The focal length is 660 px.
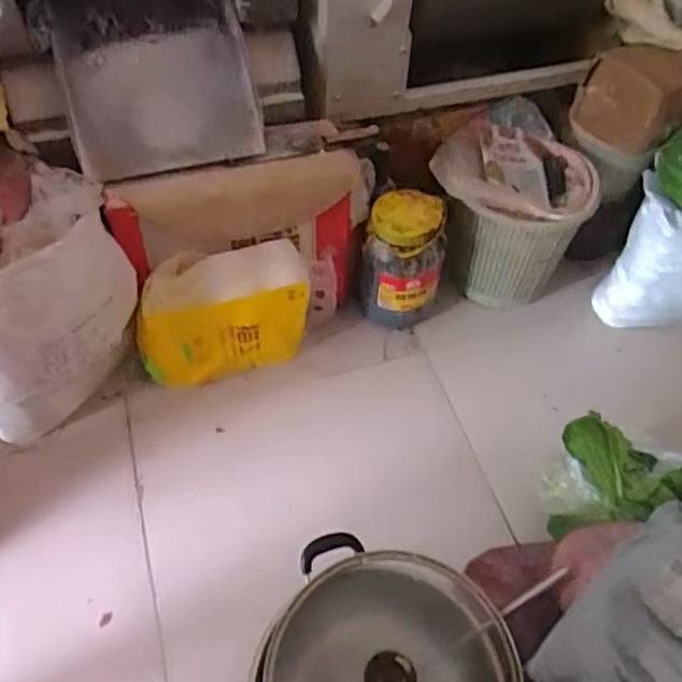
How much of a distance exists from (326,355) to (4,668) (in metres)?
0.781

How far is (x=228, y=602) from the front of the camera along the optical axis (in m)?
1.106

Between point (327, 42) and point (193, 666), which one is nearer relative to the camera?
point (193, 666)

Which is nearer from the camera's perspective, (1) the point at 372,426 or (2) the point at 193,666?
(2) the point at 193,666

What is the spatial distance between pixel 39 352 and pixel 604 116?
1107 mm

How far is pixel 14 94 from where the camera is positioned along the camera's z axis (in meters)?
1.153

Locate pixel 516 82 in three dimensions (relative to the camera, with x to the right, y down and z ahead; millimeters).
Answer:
(352, -517, 1320)

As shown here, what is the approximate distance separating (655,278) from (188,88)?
39.02 inches

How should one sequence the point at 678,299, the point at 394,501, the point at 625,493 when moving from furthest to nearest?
the point at 678,299 → the point at 394,501 → the point at 625,493

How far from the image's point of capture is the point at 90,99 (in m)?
1.258

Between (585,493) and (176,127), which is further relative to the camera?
(176,127)

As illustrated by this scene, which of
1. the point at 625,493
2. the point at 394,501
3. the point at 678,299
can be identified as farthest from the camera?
the point at 678,299

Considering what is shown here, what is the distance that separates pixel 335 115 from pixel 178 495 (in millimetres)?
781

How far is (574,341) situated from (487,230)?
330 mm

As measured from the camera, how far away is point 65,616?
1084 millimetres

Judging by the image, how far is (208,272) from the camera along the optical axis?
1.210 meters

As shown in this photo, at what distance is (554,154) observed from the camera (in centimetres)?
130.8

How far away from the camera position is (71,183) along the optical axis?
109.8cm

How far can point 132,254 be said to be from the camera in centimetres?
117.2

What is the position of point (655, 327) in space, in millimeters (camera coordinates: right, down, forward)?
(677, -29, 1420)

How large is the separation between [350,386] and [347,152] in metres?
0.458

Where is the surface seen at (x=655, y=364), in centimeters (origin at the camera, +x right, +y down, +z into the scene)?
(63.8, 4.7, 133.8)

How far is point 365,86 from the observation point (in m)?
1.243
